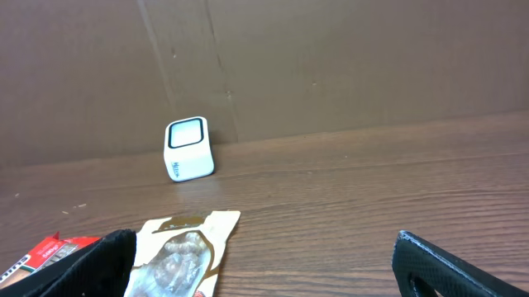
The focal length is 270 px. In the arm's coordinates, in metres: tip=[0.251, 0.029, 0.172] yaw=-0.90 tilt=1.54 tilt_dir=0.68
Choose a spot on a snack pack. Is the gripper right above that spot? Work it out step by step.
Snack pack: pixel (180, 243)
Spot straight below the gripper: below the image
Error right in the image: about -0.134 m
Error up in the image: about 0.178 m
Image right, in the arm's axes = (cos(yaw), sin(yaw)) = (cos(-0.90), sin(-0.90)) = (0.622, -0.783)
Image up, in the arm's axes = (-sin(yaw), cos(yaw)) = (0.783, 0.622)
Move = error right * image right + error up * image up = -0.134 * (0.622, -0.783) + 0.178 * (0.783, 0.622) = (0.056, 0.216) m
New position = tip + move = (0.251, 0.029) + (0.056, 0.216) = (0.307, 0.245) m
Length of the move = sqrt(0.056^2 + 0.216^2) = 0.223 m
Lined up (within 0.02 m)? 0.223 >= 0.02, so no
